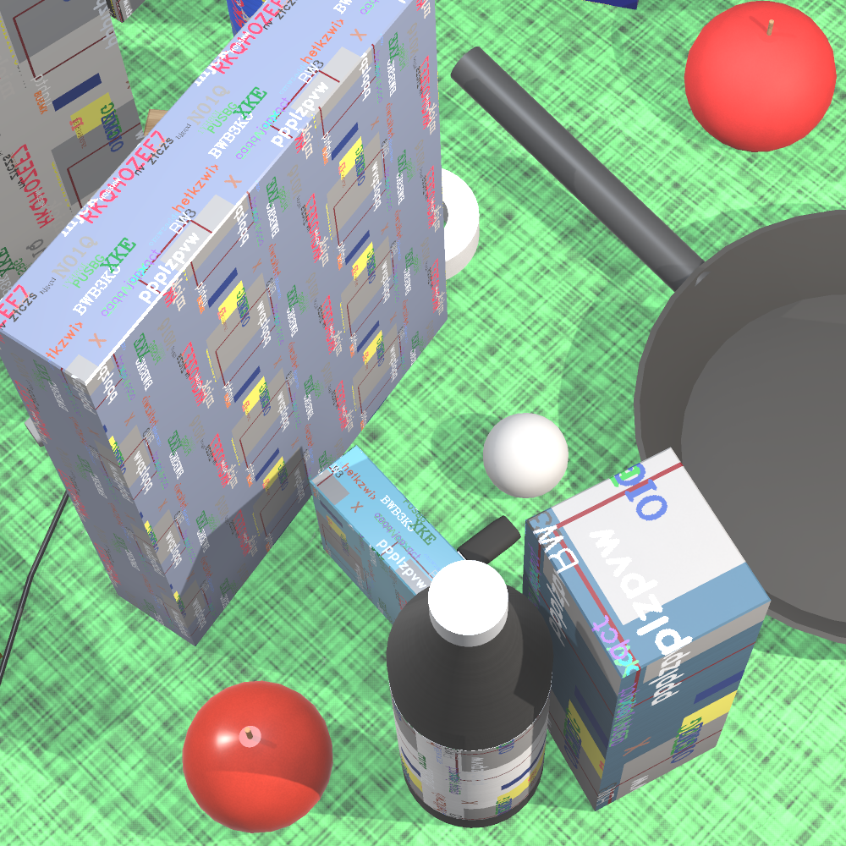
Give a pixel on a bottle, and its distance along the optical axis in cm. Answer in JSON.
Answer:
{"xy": [470, 695], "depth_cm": 73.3}

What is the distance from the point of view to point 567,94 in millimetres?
1063

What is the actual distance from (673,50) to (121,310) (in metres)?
0.49

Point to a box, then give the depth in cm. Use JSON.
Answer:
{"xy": [376, 533], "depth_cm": 85.6}

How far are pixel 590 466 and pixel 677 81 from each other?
0.25 meters

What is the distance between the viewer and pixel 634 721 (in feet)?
2.53

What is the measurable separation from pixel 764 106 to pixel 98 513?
41.4 centimetres

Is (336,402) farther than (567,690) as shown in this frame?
Yes

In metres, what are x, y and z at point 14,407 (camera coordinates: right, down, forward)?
(-0.214, -0.008, 0.986)

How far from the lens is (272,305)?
78.3 cm

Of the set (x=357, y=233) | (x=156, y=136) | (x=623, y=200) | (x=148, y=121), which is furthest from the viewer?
(x=148, y=121)

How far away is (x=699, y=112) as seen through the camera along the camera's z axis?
1.01 meters

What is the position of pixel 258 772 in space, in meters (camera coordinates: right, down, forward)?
(-0.073, 0.155, 0.833)

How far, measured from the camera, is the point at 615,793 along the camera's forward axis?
0.87 m

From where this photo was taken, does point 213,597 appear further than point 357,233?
Yes

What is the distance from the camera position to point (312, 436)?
2.989 feet

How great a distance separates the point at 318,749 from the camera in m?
0.85

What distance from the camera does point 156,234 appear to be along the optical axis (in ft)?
2.29

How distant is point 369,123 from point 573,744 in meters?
0.30
